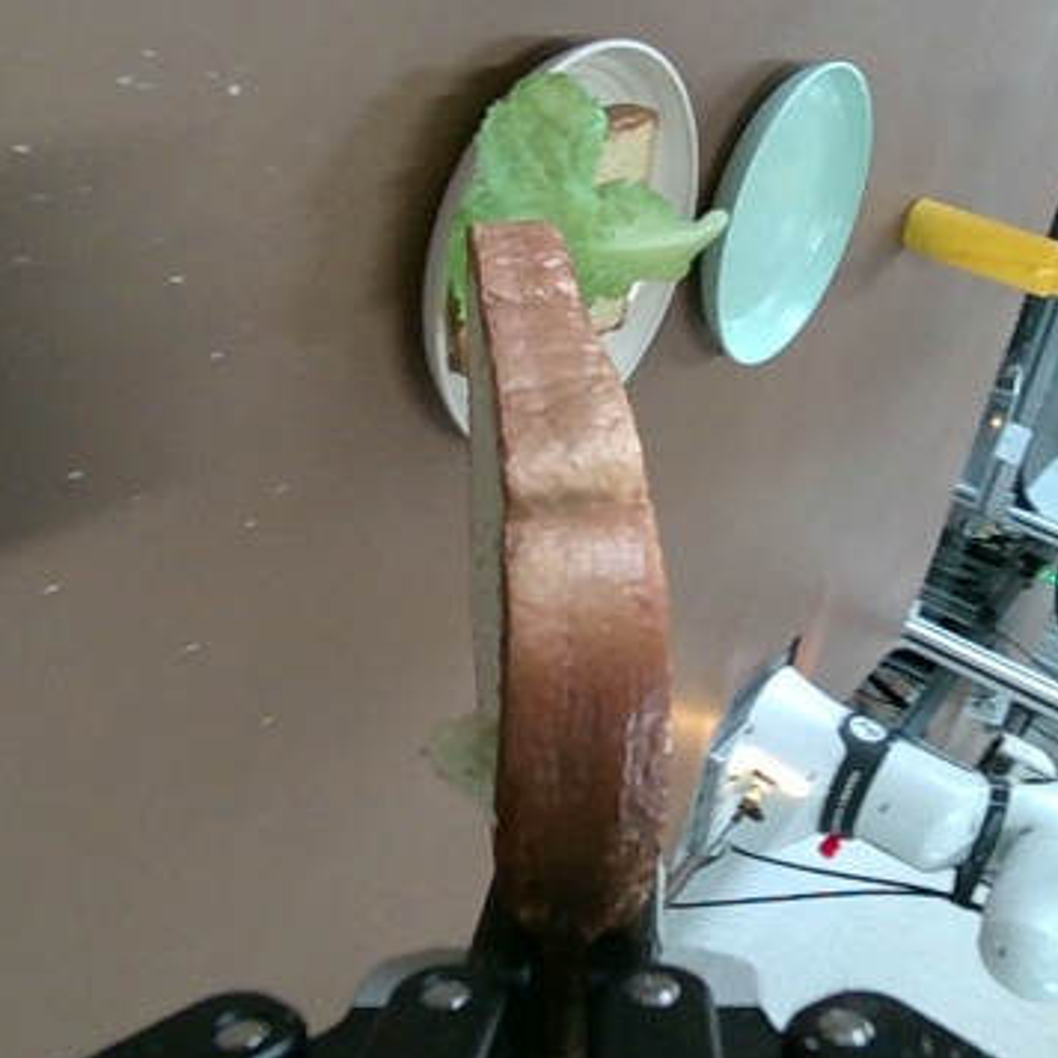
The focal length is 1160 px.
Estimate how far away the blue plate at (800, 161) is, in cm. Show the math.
Actual size ≈ 19.4 cm
Edges: (730, 355), (840, 62)
Size in the image = √((840 − 730)² + (355 − 62)²) = 313 px
Depth = focal length × actual size / size in the image = 1160 × 19.4 / 313 = 71.9 cm
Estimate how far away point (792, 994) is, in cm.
110.6
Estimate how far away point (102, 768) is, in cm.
43.7
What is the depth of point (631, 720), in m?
0.124
